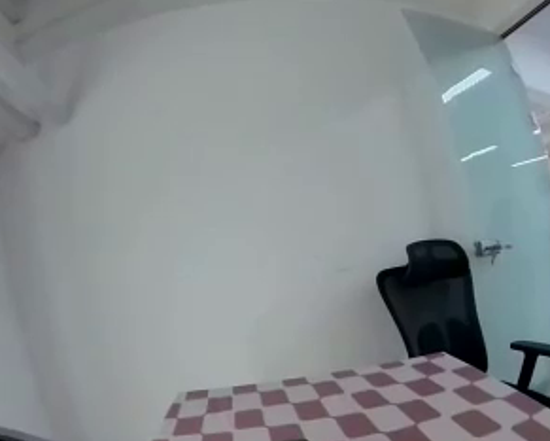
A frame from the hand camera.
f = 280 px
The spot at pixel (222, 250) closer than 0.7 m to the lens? Nope.
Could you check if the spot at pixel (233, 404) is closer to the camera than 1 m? Yep.
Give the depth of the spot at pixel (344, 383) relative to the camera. Approximately 0.67 m.
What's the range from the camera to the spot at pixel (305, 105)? Approximately 1.47 m.
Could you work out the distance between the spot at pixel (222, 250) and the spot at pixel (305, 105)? Approximately 0.81 m.
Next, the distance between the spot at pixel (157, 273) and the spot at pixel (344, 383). Approximately 0.91 m.
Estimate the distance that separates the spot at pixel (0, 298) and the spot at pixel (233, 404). Approximately 1.27 m.
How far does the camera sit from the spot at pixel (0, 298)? Approximately 0.93 m.
